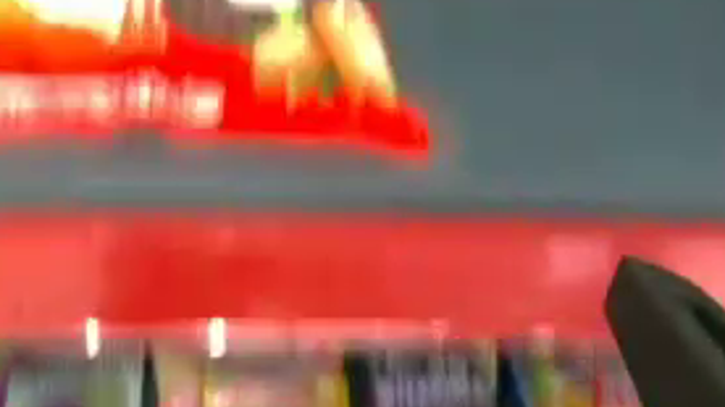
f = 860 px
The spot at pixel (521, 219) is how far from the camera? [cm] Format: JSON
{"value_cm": 26.9}
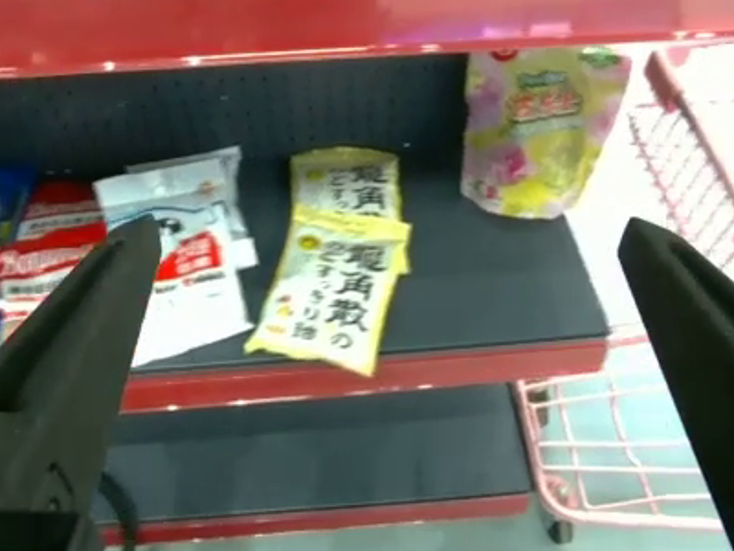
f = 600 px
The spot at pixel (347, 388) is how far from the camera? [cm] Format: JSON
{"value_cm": 63.6}
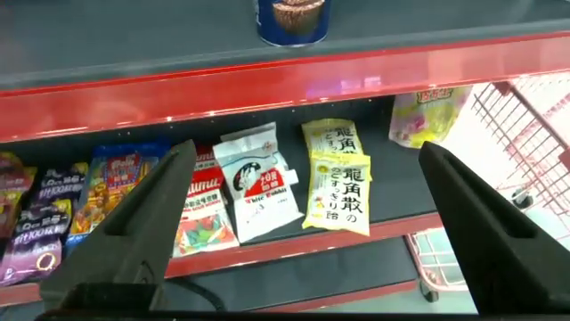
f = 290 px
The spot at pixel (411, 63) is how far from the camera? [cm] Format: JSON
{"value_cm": 26.2}
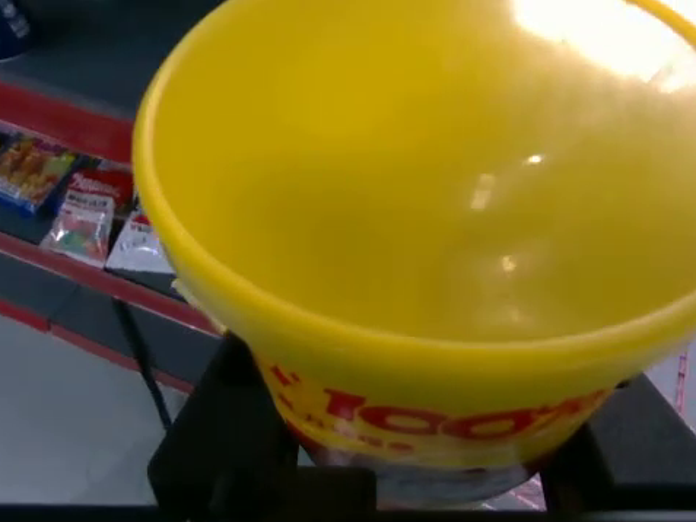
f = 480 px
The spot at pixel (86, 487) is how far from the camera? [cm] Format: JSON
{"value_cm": 111.8}
